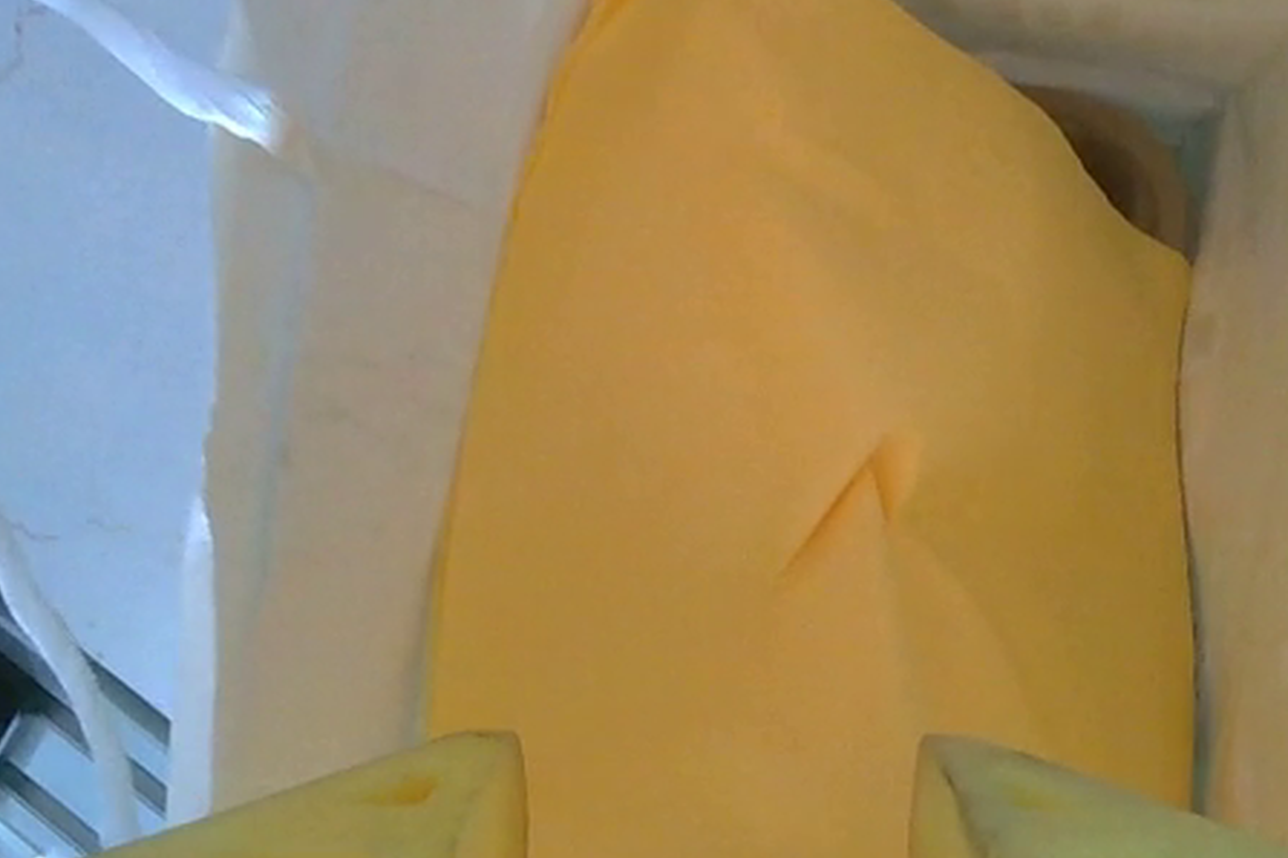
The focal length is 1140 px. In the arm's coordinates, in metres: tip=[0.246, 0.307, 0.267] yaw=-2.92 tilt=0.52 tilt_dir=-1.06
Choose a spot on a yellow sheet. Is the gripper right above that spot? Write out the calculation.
Yellow sheet: at (814, 493)
Where the gripper would land: (792, 643)
Gap right in the picture ≈ 0.002 m
Gap up in the picture ≈ 0.020 m
Picture right, in the arm's axes = (cos(yaw), sin(yaw)) = (cos(-2.92), sin(-2.92)) = (-0.976, -0.220)
Picture up, in the arm's axes = (-sin(yaw), cos(yaw)) = (0.220, -0.976)
Move = gap right × picture right + gap up × picture up = 0.002 × (-0.976, -0.220) + 0.020 × (0.220, -0.976) = (0.002, -0.020) m
Goal = tip + move = (0.246, 0.307) + (0.002, -0.020) = (0.248, 0.287) m
Length of the move = √(0.002² + (-0.020)²) = 0.02010 m
Lined up (within 0.02 m)? 0.02010 ≥ 0.02, so no
